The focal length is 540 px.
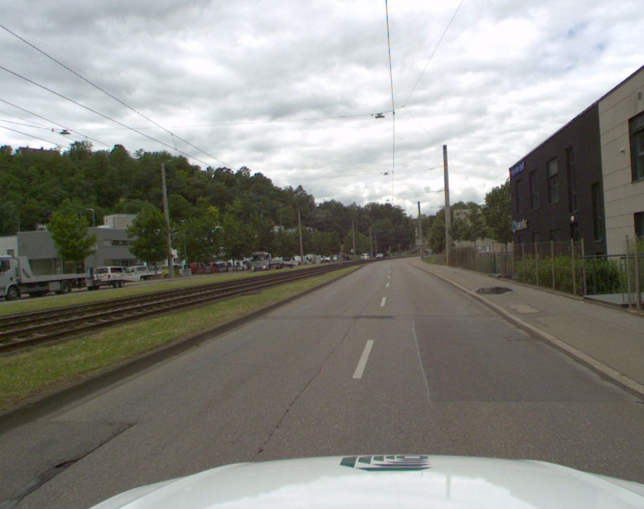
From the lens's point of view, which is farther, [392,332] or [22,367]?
[392,332]

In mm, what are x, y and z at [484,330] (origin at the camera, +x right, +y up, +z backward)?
(3331, -1510, -10584)

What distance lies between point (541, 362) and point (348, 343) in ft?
10.9

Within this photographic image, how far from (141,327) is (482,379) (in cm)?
807

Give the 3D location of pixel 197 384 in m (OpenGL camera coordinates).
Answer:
(-1.46, -1.55, -6.73)

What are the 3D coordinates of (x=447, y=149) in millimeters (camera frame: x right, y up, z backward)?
(13321, 10839, -55147)

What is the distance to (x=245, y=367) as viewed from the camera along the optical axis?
7.65 meters

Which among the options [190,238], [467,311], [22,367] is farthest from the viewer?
[190,238]

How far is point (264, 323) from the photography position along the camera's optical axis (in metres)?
12.6

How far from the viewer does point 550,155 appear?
2858 cm

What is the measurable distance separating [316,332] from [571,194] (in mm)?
20085

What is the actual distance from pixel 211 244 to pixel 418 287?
53054mm

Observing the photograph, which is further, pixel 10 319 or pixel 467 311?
pixel 10 319

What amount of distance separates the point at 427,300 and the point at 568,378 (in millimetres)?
10798

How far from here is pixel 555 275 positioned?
2015 centimetres

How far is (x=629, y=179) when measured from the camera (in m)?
18.8

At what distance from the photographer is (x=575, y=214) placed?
25.0m

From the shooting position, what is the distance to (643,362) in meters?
6.43

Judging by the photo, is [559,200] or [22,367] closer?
[22,367]

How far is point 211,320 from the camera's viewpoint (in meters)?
12.2

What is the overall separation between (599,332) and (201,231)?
65390mm

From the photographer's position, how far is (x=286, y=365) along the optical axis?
25.0 feet

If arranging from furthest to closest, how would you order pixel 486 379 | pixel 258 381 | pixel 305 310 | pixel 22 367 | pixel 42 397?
pixel 305 310, pixel 22 367, pixel 258 381, pixel 486 379, pixel 42 397
